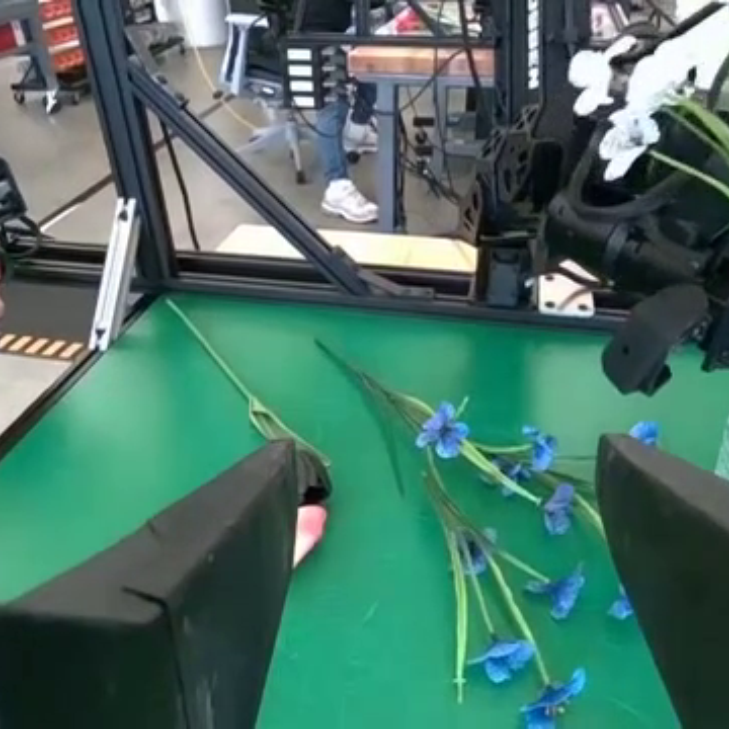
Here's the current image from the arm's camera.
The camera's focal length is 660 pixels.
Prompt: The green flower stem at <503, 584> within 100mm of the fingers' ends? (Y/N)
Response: N

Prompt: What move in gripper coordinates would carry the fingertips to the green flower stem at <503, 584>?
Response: 66mm to the right / 206mm down / 221mm forward

